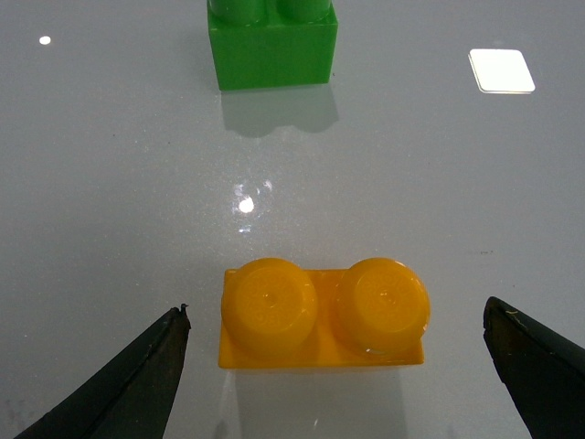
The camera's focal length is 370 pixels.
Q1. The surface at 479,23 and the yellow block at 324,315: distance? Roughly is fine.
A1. 253 millimetres.

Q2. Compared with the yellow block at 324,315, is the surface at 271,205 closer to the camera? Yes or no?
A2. No.

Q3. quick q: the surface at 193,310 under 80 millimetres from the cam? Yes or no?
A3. No.

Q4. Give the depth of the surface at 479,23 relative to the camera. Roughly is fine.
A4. 252 millimetres.

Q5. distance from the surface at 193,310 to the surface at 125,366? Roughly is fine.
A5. 82 millimetres.

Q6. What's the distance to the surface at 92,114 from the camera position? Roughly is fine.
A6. 200 millimetres.

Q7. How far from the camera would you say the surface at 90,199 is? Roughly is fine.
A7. 178 millimetres.

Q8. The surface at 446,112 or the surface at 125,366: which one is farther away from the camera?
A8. The surface at 446,112.

